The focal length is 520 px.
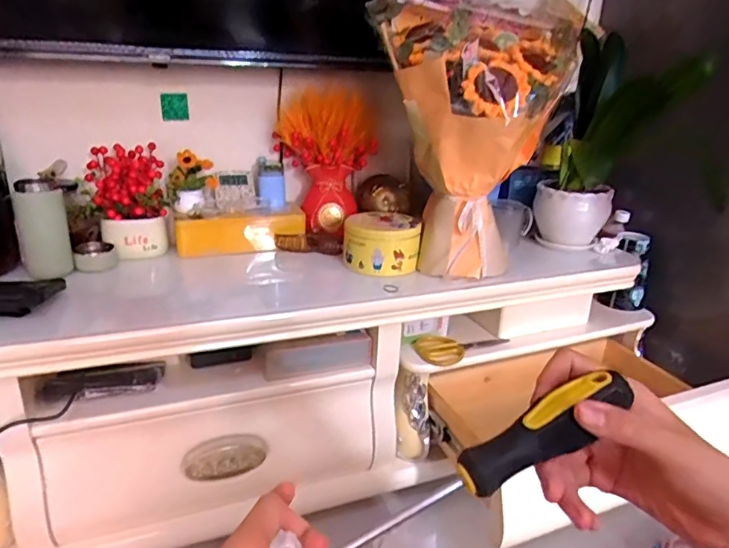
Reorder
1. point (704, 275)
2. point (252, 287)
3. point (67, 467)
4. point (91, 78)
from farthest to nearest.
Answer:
point (704, 275) > point (252, 287) > point (91, 78) > point (67, 467)

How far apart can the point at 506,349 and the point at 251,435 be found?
1.573 feet

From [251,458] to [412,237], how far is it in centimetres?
43.9

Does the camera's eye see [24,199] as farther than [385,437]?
No

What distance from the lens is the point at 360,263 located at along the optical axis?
88.8 cm

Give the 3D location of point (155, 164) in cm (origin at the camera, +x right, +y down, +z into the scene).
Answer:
(-36.5, -19.1, 91.4)

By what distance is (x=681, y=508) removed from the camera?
0.294 meters

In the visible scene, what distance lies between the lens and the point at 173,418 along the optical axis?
2.604 feet

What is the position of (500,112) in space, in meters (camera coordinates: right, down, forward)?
(0.186, -0.221, 0.721)

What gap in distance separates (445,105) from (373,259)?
0.269 meters

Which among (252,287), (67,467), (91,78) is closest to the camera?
(67,467)

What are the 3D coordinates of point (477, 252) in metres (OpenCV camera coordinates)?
(0.188, -0.035, 0.872)

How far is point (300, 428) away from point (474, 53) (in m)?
0.645

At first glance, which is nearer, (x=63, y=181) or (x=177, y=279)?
(x=63, y=181)

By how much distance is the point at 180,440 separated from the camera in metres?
0.809

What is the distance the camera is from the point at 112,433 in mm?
761

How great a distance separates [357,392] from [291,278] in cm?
27.9

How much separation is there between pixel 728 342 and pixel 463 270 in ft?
2.423

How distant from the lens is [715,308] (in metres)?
1.262

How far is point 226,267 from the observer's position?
1.019 meters

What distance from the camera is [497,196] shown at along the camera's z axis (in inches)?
40.58

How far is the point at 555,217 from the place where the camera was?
1.002m

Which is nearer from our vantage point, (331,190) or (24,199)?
(24,199)
